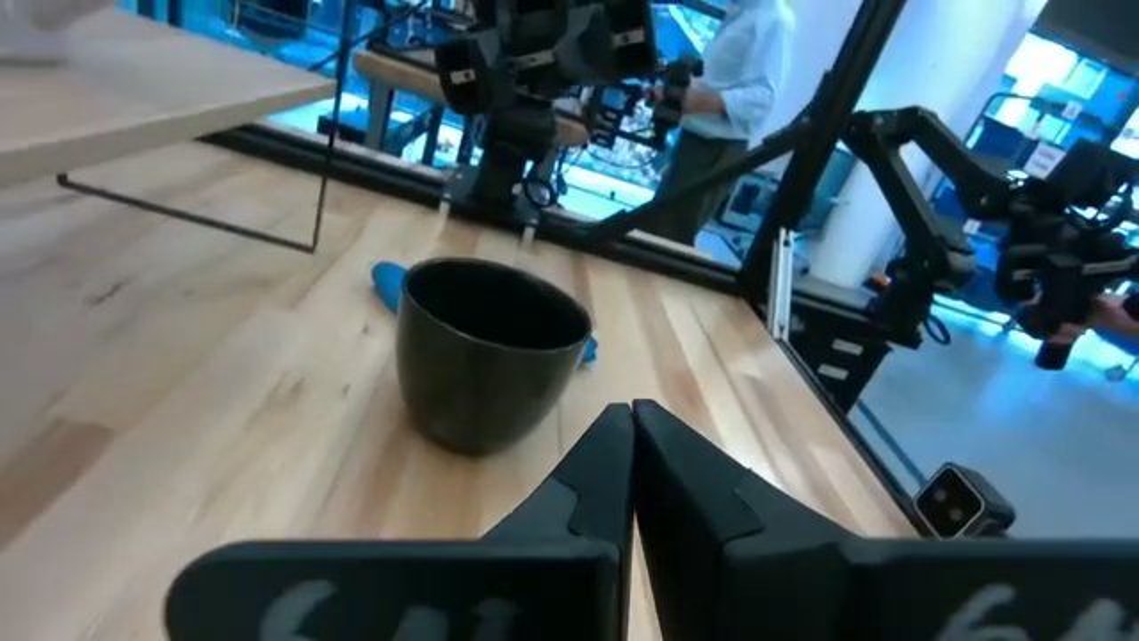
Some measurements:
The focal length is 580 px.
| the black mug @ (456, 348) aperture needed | 9.6 cm. |
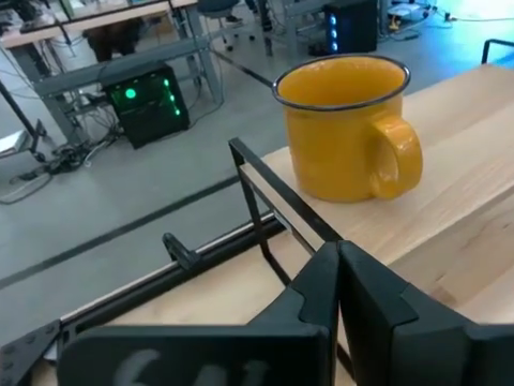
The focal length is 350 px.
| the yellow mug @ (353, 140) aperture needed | 9.3 cm. |
